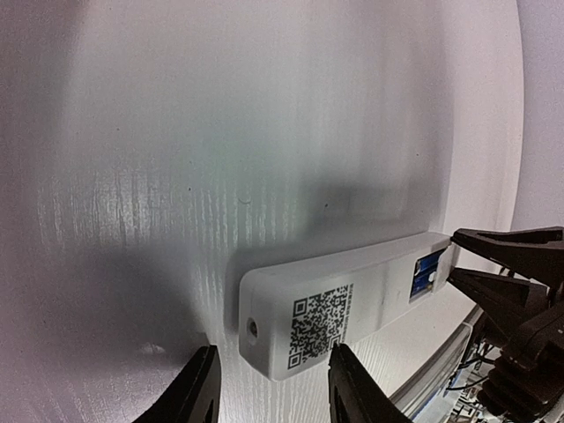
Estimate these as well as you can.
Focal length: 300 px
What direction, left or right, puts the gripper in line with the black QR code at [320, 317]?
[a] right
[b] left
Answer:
[a] right
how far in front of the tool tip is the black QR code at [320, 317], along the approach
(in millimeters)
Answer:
7 mm
